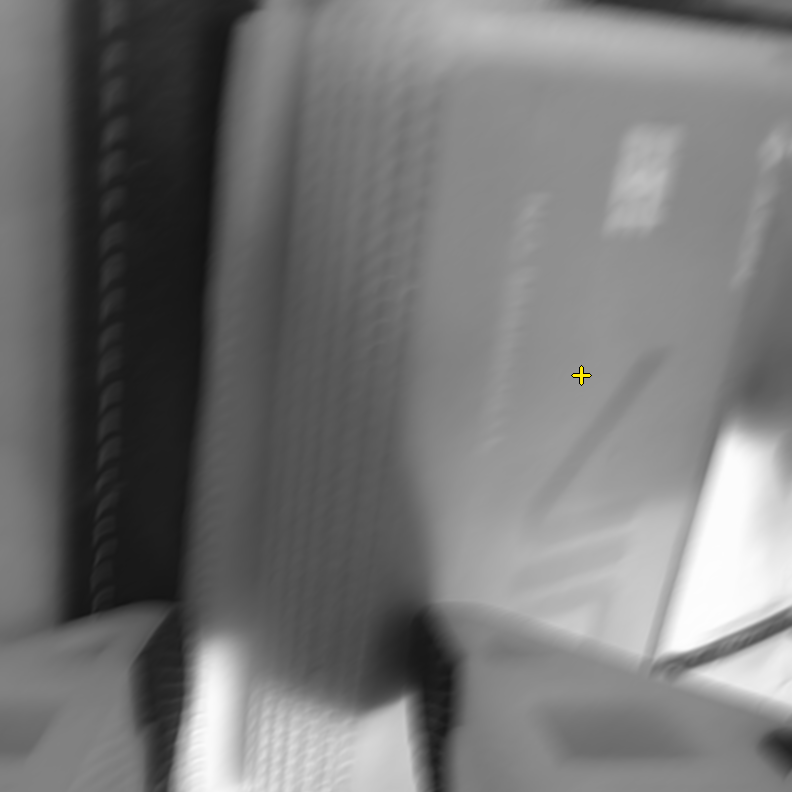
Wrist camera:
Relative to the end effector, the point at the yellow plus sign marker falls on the right.
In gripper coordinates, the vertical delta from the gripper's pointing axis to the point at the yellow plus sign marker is 28 millimeters up.
